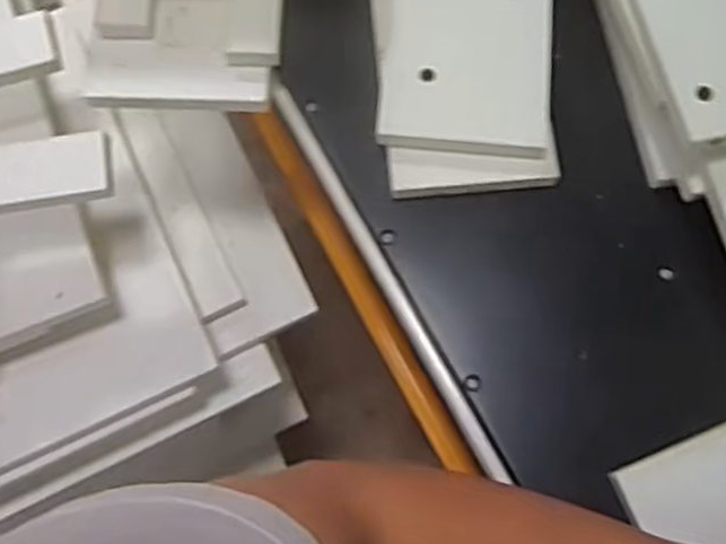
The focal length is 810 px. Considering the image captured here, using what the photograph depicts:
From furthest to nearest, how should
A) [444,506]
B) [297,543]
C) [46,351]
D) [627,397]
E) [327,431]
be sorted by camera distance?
1. [327,431]
2. [46,351]
3. [627,397]
4. [444,506]
5. [297,543]

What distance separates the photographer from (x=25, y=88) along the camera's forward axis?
0.783 meters

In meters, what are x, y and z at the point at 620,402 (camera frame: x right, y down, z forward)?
(0.188, 0.095, 0.587)

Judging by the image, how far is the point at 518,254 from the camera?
60.8cm

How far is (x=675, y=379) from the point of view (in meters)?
0.582

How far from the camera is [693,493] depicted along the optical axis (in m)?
0.528

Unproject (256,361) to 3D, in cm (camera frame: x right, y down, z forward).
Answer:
(-10.1, 8.6, 79.1)

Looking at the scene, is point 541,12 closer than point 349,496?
No

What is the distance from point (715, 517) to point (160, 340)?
0.477m

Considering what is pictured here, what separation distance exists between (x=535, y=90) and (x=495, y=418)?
24.6cm

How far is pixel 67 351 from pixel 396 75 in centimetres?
38.8

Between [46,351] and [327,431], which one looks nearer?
[46,351]

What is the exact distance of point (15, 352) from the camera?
2.370 feet

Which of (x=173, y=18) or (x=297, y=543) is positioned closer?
(x=297, y=543)

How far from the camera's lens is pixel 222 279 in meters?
0.790

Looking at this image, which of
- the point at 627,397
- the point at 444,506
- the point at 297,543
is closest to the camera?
the point at 297,543

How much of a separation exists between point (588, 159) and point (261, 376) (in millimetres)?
375

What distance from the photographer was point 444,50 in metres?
0.603

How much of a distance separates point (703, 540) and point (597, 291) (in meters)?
0.183

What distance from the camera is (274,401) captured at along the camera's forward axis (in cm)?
99.3

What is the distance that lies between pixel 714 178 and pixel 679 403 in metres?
0.163

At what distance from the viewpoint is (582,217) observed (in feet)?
1.977

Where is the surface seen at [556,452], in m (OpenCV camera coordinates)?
(0.141, 0.130, 0.587)
